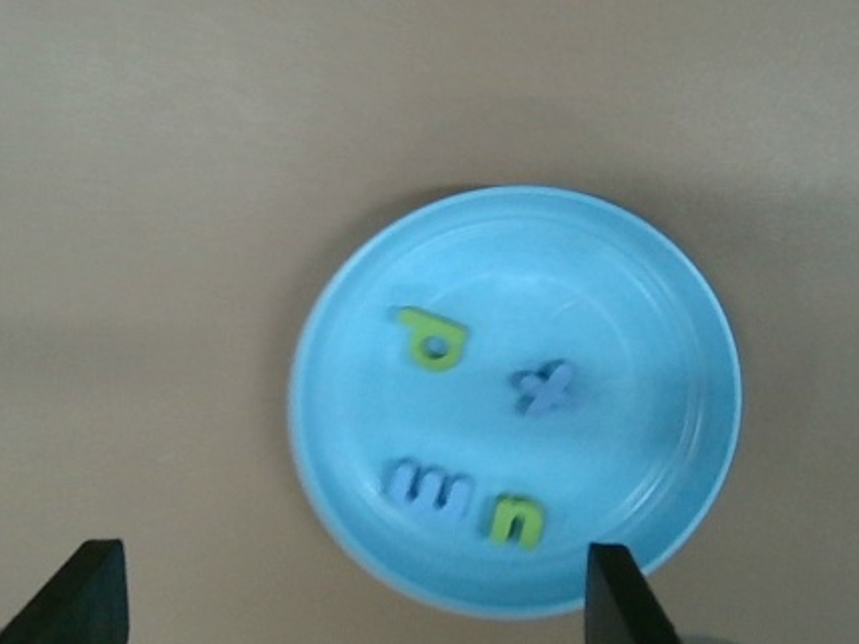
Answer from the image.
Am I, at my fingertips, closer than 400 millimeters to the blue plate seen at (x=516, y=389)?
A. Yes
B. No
A.

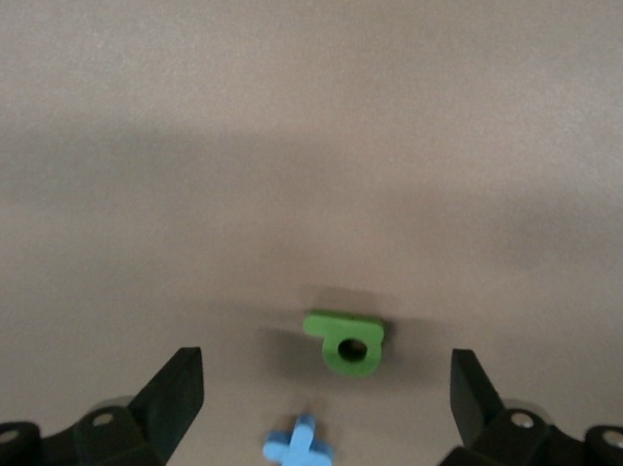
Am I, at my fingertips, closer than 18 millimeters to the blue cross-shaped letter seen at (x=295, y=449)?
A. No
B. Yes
A.

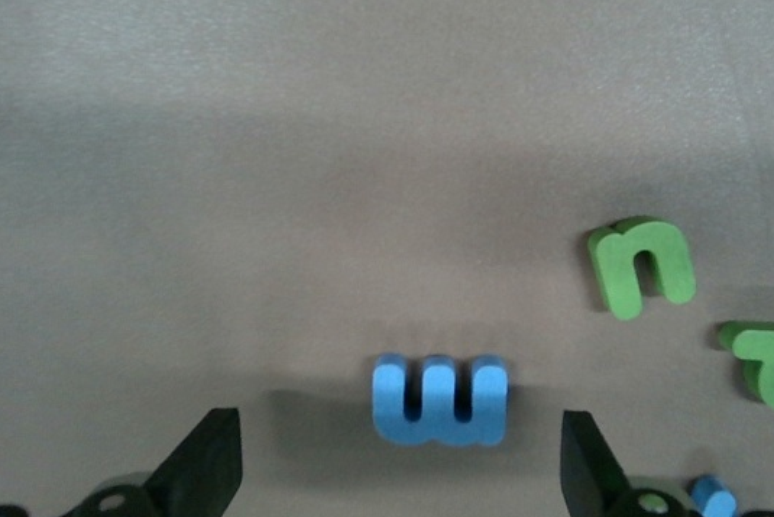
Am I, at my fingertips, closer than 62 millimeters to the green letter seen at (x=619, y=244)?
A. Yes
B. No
B.

